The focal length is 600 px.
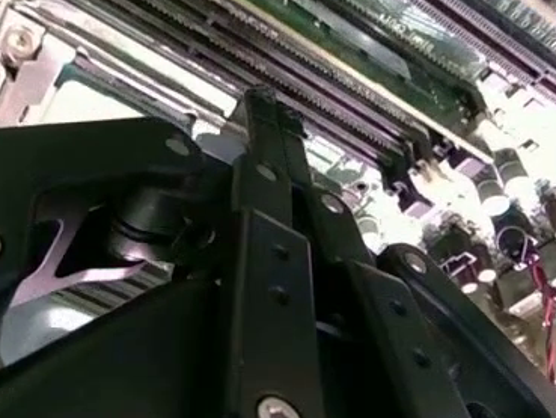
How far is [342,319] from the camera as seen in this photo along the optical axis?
97mm

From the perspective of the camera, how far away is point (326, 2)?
149 millimetres

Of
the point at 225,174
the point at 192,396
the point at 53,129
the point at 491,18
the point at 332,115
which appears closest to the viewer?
the point at 192,396

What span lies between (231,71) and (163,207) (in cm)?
7.5

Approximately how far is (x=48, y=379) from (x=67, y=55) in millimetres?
120

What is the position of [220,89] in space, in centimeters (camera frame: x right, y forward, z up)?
(-1.7, 17.2, 3.5)

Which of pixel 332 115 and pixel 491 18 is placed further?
pixel 332 115

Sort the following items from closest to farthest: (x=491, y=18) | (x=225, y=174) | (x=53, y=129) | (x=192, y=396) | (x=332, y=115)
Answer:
(x=192, y=396) → (x=53, y=129) → (x=225, y=174) → (x=491, y=18) → (x=332, y=115)

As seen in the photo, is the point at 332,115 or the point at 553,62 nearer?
the point at 553,62

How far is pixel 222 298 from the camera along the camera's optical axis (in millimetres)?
82

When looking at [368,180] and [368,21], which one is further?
[368,180]

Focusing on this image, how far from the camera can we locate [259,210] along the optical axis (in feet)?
0.336

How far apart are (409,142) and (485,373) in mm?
92

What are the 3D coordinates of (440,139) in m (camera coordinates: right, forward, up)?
(0.045, 0.170, 0.019)

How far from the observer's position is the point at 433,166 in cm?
17.6

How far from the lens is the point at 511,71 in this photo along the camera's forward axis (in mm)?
160

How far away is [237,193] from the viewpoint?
0.341ft

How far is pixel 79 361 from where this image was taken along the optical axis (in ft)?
0.216

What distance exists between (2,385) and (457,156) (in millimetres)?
138

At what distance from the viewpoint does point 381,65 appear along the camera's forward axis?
0.476 feet

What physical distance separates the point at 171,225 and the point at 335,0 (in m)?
0.080

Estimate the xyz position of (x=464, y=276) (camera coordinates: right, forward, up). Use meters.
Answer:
(0.064, 0.214, -0.023)
